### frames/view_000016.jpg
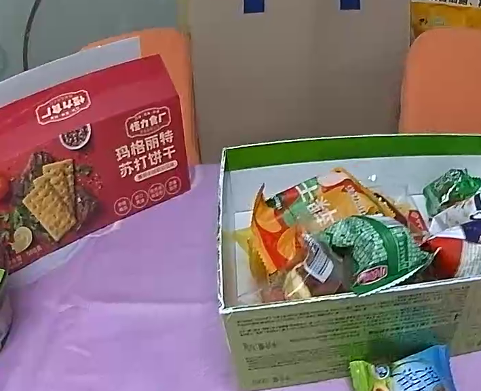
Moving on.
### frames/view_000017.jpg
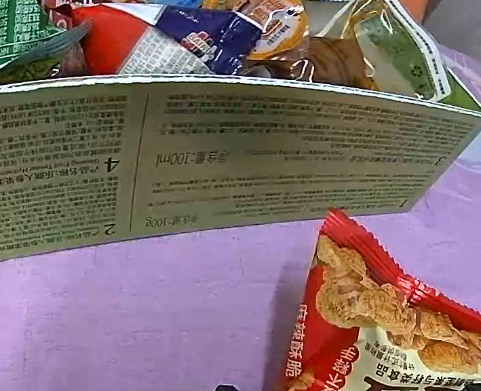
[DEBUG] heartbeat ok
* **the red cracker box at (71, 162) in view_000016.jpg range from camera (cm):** 38
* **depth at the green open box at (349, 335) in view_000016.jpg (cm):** 21
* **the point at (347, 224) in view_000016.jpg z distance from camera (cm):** 22
